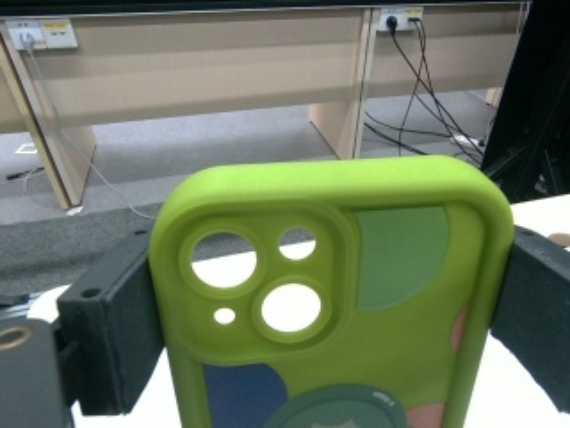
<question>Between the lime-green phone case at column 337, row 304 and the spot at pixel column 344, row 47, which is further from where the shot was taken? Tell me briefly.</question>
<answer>The spot at pixel column 344, row 47 is more distant.</answer>
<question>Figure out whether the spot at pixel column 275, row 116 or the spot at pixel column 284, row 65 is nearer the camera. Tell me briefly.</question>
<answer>That's the spot at pixel column 284, row 65.</answer>
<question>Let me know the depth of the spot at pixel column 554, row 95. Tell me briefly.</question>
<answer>Roughly 1.18 m.</answer>
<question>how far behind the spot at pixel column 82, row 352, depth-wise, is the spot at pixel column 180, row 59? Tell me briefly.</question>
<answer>1.33 m behind.</answer>
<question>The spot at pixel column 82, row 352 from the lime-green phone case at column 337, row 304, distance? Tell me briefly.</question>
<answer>Roughly 0.05 m in a straight line.</answer>
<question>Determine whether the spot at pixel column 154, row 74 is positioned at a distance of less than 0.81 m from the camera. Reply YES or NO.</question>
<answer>NO.</answer>
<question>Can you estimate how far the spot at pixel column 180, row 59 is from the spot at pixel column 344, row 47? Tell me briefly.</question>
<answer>Estimated: 0.62 m.</answer>
